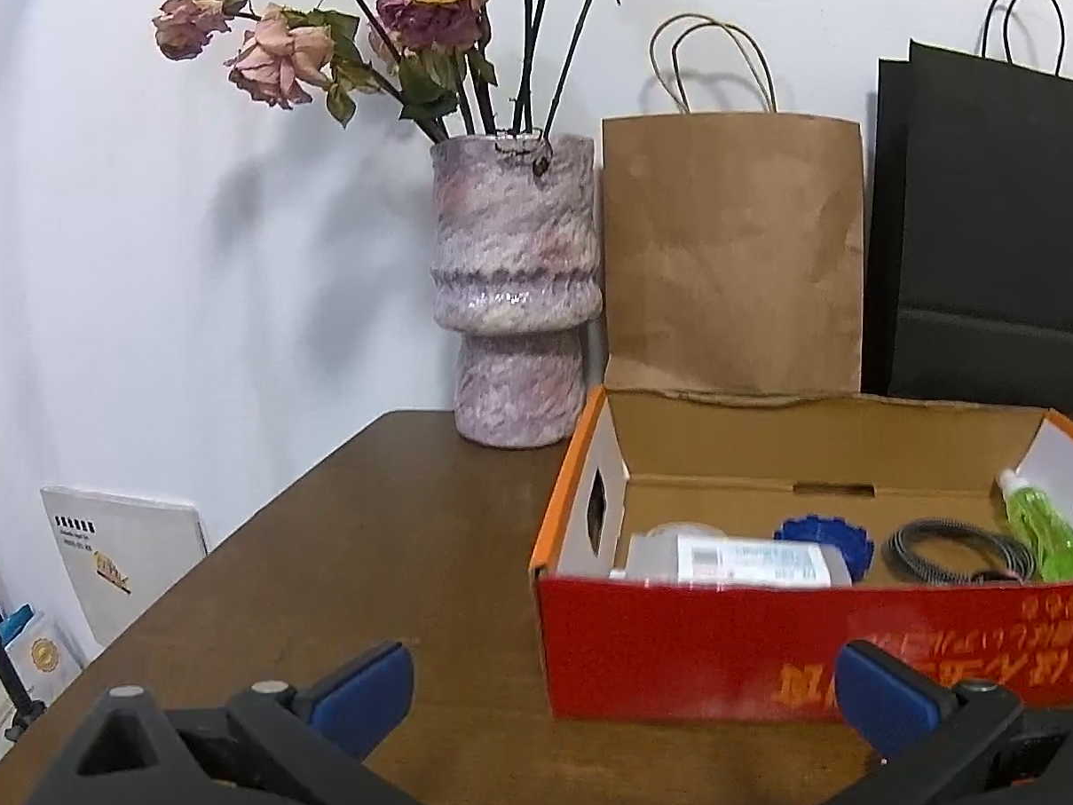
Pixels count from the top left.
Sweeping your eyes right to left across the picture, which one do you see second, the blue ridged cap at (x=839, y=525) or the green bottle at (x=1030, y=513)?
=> the blue ridged cap
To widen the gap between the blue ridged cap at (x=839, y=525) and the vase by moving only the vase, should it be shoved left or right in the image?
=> left
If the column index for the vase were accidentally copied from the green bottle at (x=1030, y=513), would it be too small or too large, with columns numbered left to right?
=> too large
